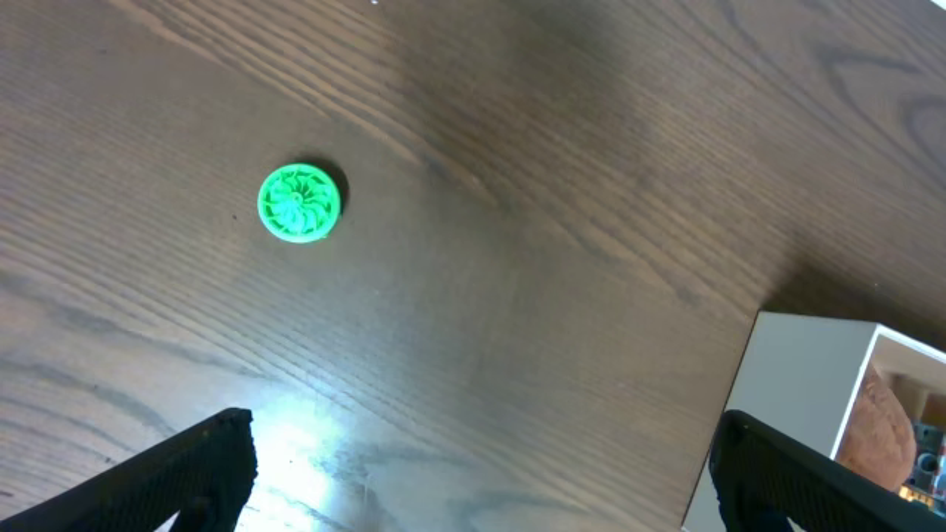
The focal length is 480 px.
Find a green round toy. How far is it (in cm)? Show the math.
Pixel: (300, 198)
Edges: (257, 203), (340, 203)
Size in the image = 340 − 257 = 83 px
Actual size ≈ 5.2 cm
Depth = focal length × actual size / size in the image = 480 × 5.2 / 83 = 30.1 cm
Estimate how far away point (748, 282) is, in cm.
39.4
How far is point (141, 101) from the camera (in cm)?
32.2
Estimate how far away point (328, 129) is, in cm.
34.2
